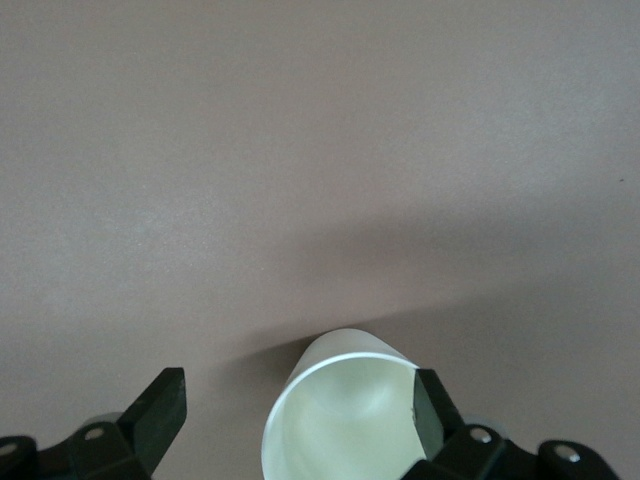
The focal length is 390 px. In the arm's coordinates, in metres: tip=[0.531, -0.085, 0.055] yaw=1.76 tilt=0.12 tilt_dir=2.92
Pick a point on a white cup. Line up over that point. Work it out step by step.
White cup: pixel (341, 417)
Going straight down, the gripper lands at: (300, 353)
Error right in the image: about 0.023 m
Error up in the image: about -0.037 m
Image right, in the arm's axes = (cos(yaw), sin(yaw)) = (cos(1.76), sin(1.76)) = (-0.188, 0.982)
Image up, in the arm's axes = (-sin(yaw), cos(yaw)) = (-0.982, -0.188)
Move = error right * image right + error up * image up = 0.023 * (-0.188, 0.982) + (-0.037) * (-0.982, -0.188) = (0.032, 0.030) m
Target = tip + move = (0.531, -0.085) + (0.032, 0.030) = (0.563, -0.055) m
Distance to move = sqrt(0.032^2 + 0.030^2) = 0.044 m
Lined up before the move (within 0.02 m)? 0.044 >= 0.02, so no
